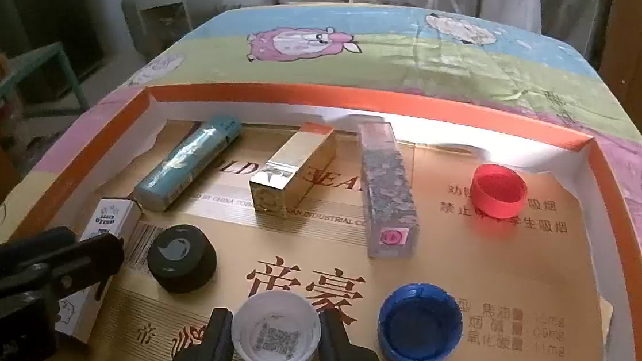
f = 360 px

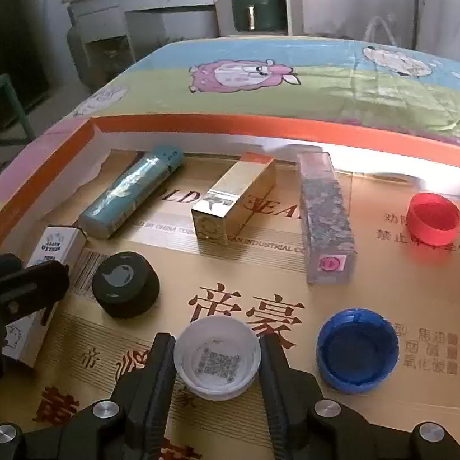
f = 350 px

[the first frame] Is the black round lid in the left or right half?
left
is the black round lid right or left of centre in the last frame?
left
